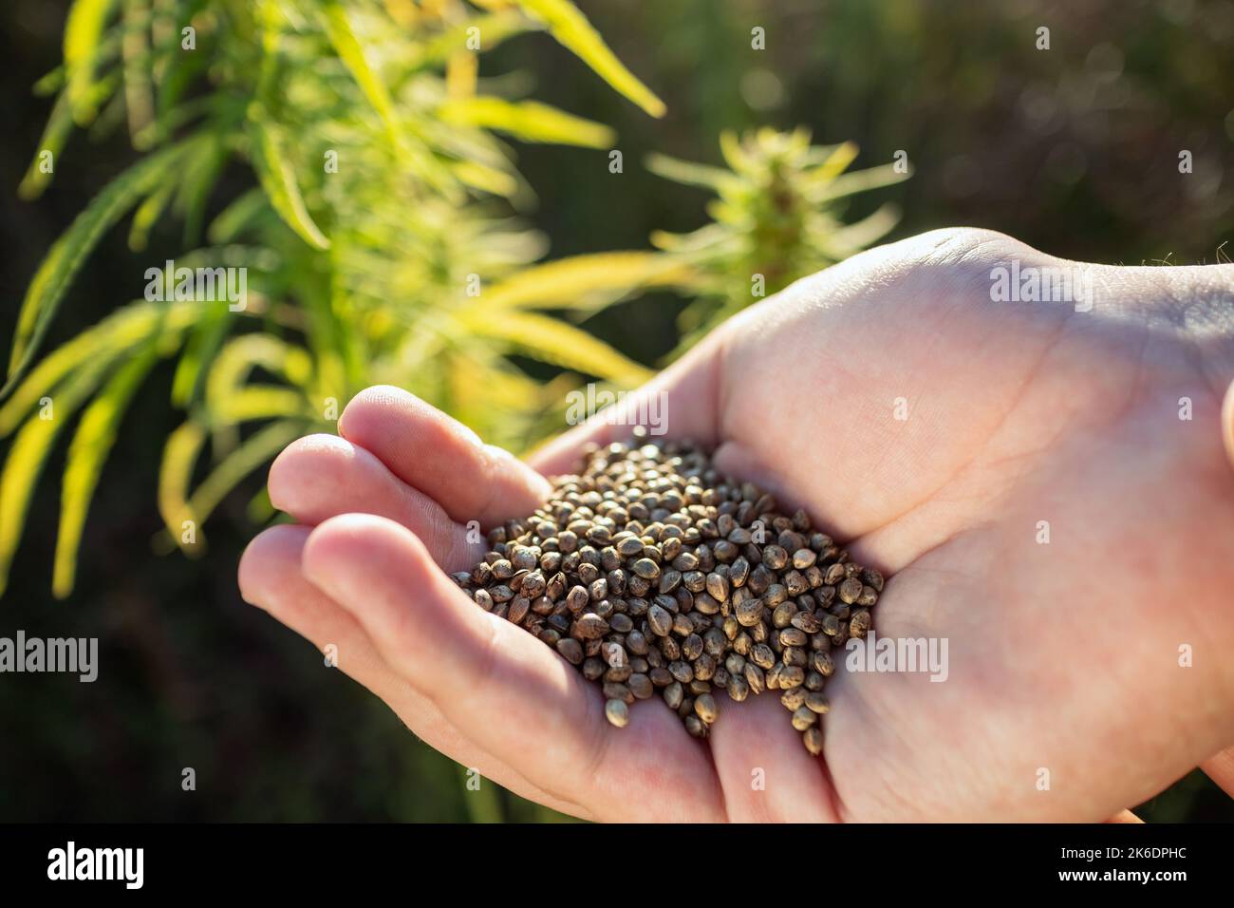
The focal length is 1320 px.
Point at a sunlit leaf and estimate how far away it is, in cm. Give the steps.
Pixel: (91, 461)
Edges: (52, 590), (148, 345)
Span in pixels = √((148 - 52)² + (590 - 345)²) = 263 px
Physical span ≈ 7.0 cm
Depth = focal length · physical span / span in pixels = 1320 · 7.0 / 263 = 35.1 cm
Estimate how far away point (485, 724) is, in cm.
29.5
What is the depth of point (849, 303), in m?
0.356
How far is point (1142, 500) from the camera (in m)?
0.297
